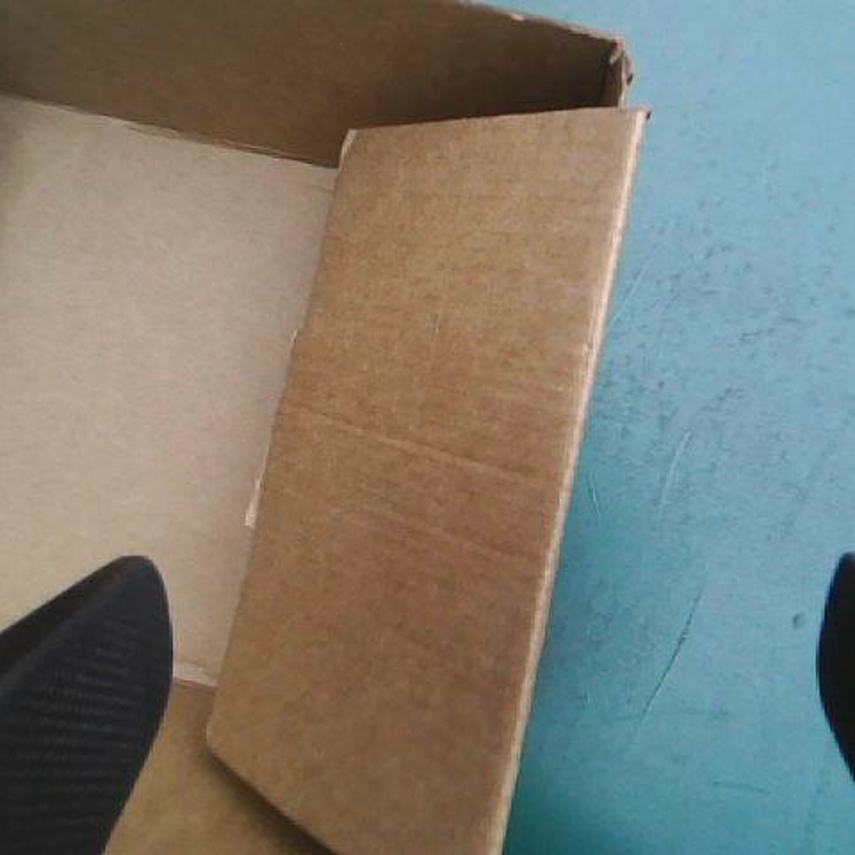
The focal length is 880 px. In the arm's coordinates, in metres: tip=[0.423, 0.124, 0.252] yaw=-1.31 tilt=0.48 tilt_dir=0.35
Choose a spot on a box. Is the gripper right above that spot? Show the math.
Box: pixel (171, 187)
Going straight down, the gripper lands at: (499, 572)
Gap right in the picture ≈ -0.117 m
Gap up in the picture ≈ 0.118 m
Picture right, in the arm's axes = (cos(yaw), sin(yaw)) = (cos(-1.31), sin(-1.31)) = (0.258, -0.966)
Picture up, in the arm's axes = (-sin(yaw), cos(yaw)) = (0.966, 0.258)
Move = gap right × picture right + gap up × picture up = -0.117 × (0.258, -0.966) + 0.118 × (0.966, 0.258) = (0.084, 0.143) m
New position = tip + move = (0.423, 0.124) + (0.084, 0.143) = (0.507, 0.267) m
Length of the move = √(0.084² + 0.143²) = 0.166 m
Lined up (within 0.02 m)? 0.166 ≥ 0.02, so no
